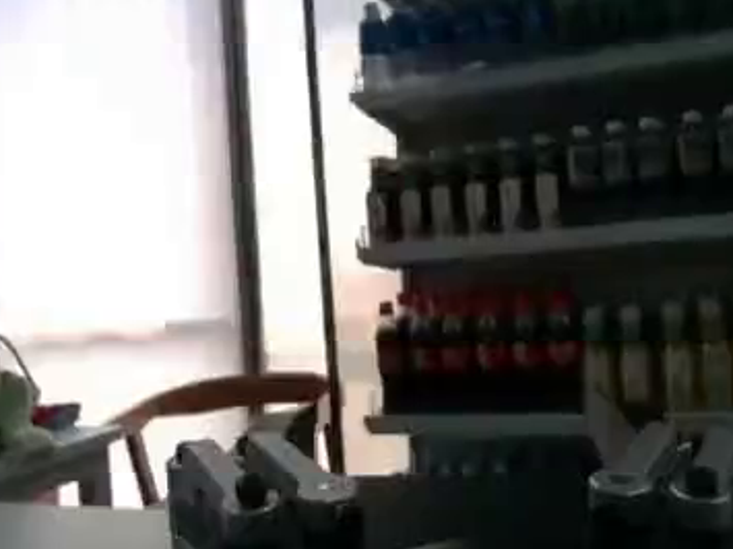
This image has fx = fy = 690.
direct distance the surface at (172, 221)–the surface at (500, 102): 135 centimetres
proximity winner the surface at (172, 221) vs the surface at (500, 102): the surface at (500, 102)
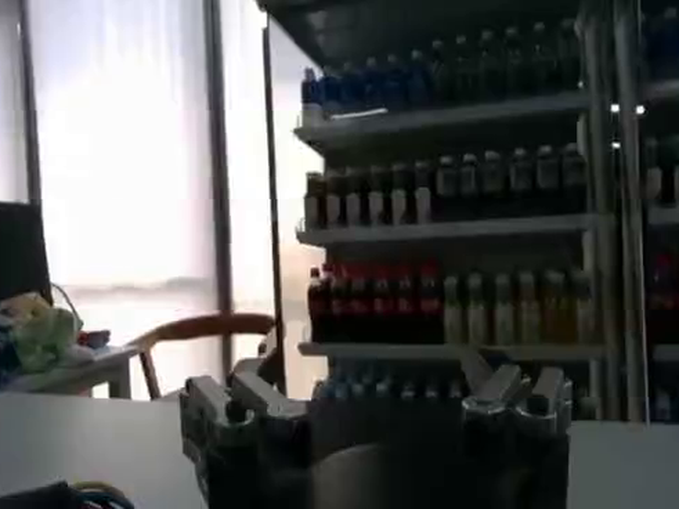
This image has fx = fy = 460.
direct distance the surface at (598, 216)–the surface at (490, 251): 46 centimetres
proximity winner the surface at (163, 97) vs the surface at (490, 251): the surface at (490, 251)
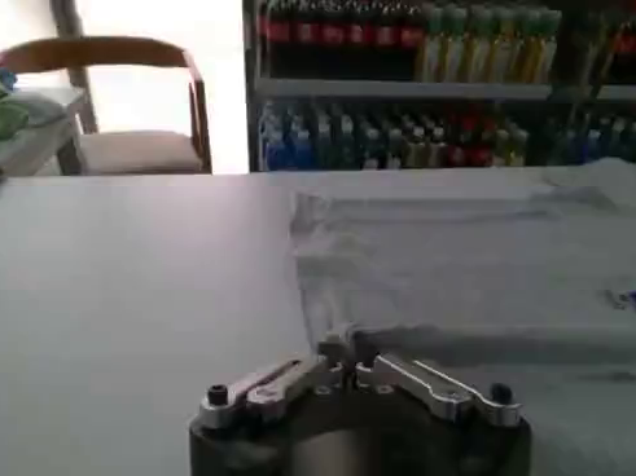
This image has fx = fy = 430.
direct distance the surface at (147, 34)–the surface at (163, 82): 17 centimetres
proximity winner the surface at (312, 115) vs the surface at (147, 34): the surface at (312, 115)
